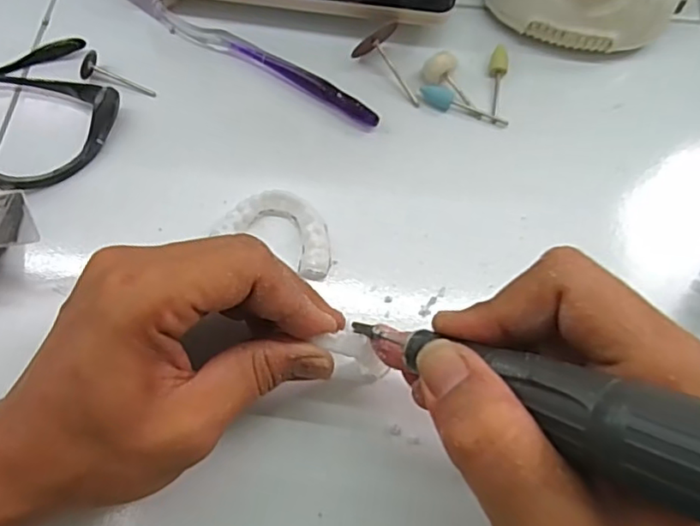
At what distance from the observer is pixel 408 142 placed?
32.3 cm

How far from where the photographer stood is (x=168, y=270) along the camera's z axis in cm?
19.9

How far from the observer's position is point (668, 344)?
17.1cm

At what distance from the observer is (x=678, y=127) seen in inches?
13.22

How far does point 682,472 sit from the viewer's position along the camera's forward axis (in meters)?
0.143

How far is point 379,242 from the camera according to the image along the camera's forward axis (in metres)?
0.302

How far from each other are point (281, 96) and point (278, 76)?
0.013 m

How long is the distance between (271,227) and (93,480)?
0.476 feet

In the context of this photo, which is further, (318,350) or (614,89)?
(614,89)

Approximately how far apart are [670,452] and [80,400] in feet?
0.559

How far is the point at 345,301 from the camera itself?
289 millimetres

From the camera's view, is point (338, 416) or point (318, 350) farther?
point (338, 416)

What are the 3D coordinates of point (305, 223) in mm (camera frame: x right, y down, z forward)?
(-24, -20, 296)

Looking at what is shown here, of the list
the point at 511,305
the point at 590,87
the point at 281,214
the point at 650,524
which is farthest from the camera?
the point at 590,87

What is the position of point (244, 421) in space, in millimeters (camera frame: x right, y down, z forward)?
(-49, 72, 265)

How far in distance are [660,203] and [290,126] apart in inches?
7.64

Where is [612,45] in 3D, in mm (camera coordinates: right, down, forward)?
(144, -121, 337)

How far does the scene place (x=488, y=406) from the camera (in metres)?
0.165

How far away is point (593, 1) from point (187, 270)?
0.263 m

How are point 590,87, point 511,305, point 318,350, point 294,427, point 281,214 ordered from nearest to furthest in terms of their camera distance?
point 511,305 → point 318,350 → point 294,427 → point 281,214 → point 590,87

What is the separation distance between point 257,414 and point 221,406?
0.171 feet

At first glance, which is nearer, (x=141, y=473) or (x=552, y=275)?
(x=552, y=275)

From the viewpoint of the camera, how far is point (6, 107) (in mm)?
318
